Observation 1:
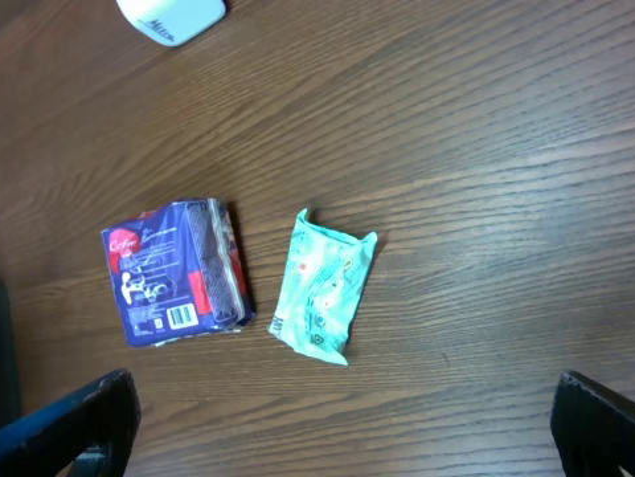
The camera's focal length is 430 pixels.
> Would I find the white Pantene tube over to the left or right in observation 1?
left
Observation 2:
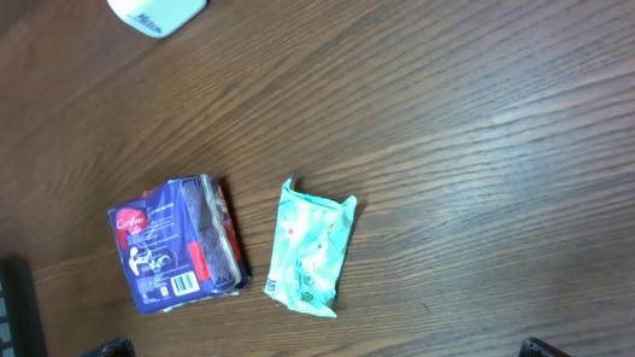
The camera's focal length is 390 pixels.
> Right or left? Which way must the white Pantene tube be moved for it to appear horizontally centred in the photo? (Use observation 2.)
right
